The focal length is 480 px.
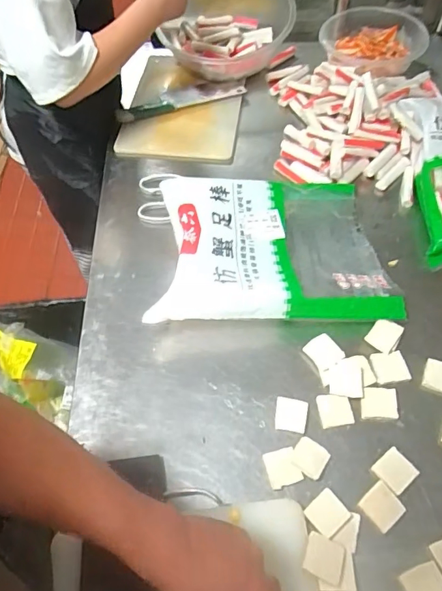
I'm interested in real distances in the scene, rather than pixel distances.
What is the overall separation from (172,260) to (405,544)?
0.510m

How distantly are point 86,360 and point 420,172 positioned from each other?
0.659 meters

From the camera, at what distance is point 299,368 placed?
2.248ft

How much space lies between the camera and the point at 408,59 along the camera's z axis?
103.0cm

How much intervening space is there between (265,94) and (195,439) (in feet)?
2.533

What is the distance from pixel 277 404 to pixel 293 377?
0.047m

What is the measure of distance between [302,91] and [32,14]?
1.791 feet

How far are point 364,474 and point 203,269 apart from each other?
34.2 cm

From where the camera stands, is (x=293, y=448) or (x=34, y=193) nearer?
(x=293, y=448)

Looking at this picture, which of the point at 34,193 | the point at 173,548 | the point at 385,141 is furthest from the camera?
the point at 34,193

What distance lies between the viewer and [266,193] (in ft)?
2.575

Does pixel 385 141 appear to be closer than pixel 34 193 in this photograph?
Yes

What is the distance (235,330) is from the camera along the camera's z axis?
2.392 feet

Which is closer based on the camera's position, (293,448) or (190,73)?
(293,448)

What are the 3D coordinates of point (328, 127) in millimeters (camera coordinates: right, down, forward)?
(212, -329, 930)

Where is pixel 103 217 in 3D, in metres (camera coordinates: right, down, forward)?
(-0.216, -0.143, 0.872)

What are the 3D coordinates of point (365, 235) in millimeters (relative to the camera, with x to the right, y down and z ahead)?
(246, -102, 810)

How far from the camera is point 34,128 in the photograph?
924 millimetres

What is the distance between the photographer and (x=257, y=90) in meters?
1.062

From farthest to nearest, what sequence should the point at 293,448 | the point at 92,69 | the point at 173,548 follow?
1. the point at 92,69
2. the point at 293,448
3. the point at 173,548

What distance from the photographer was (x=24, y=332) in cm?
100.9

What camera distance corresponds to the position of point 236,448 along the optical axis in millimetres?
631

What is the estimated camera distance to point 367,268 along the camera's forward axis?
75.1 centimetres
